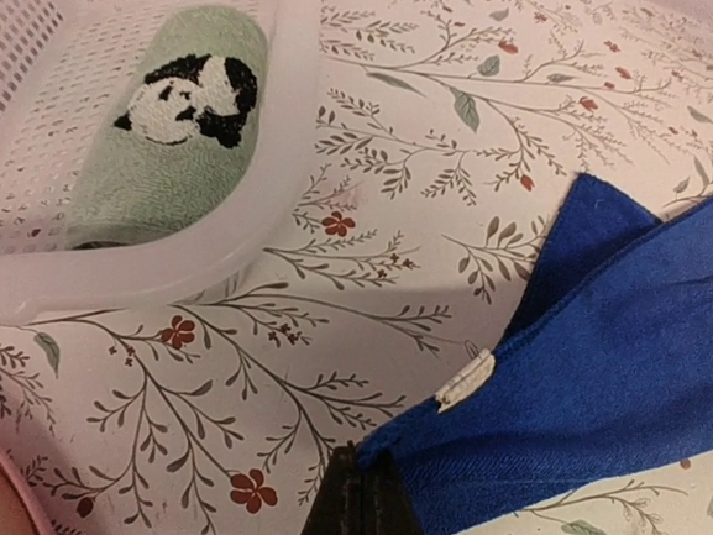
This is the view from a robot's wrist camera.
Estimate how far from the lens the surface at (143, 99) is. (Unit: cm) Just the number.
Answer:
15.1
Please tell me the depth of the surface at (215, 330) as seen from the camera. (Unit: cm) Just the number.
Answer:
17.8
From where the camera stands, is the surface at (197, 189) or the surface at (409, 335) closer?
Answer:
surface at (197, 189)
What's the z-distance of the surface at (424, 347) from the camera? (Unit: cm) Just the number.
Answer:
17.7
